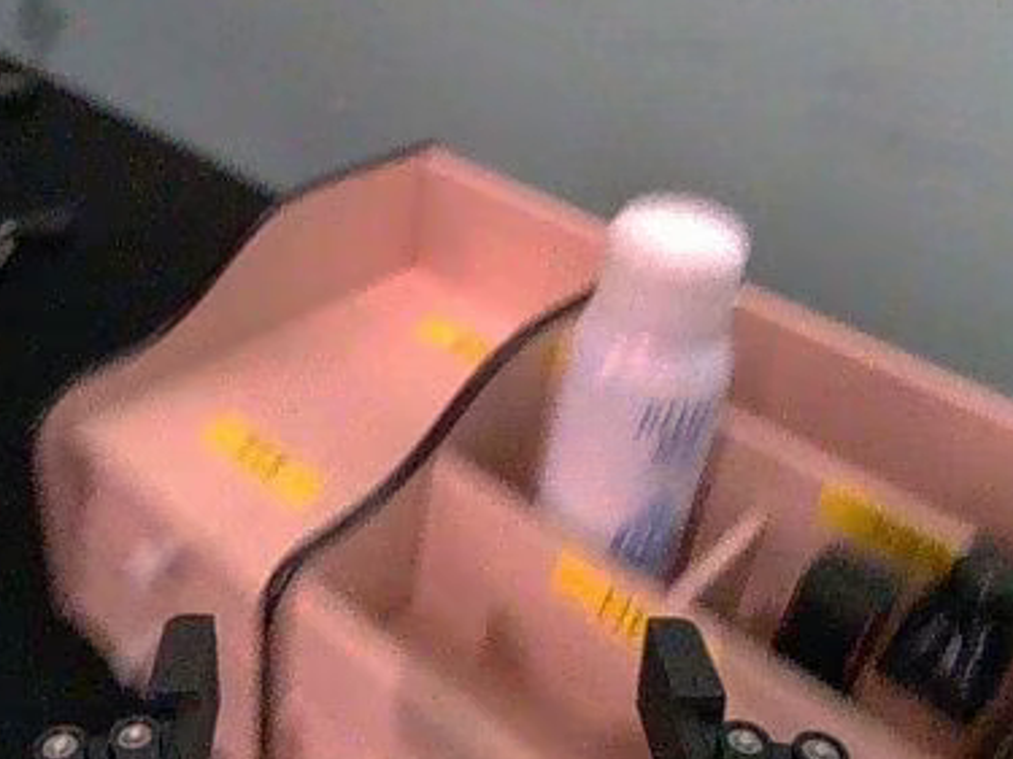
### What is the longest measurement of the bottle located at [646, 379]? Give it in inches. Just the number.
3.9

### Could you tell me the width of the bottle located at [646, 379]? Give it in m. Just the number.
0.042

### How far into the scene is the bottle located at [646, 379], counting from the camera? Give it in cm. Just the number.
27.2

